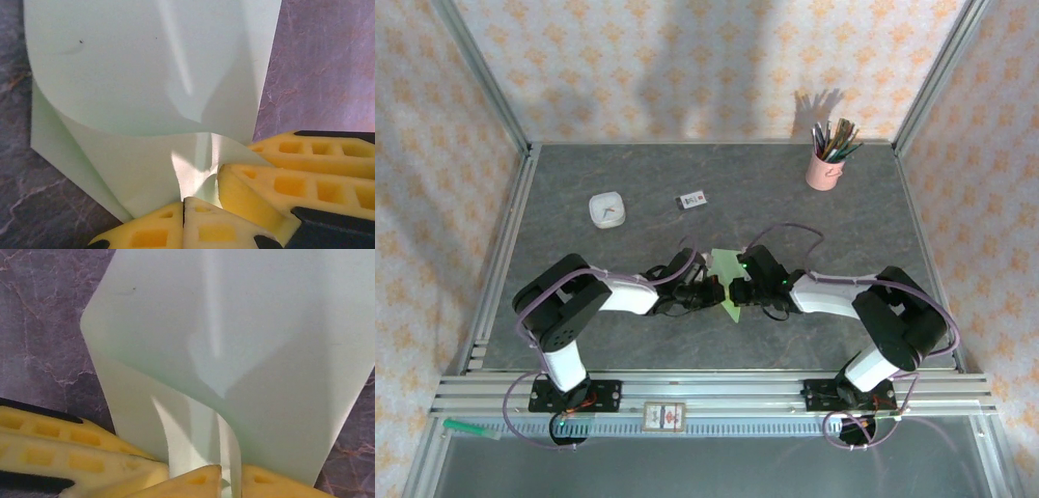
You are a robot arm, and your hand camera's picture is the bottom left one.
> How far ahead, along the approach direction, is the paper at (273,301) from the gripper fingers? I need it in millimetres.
roughly 22mm
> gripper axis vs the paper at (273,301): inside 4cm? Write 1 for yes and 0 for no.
0
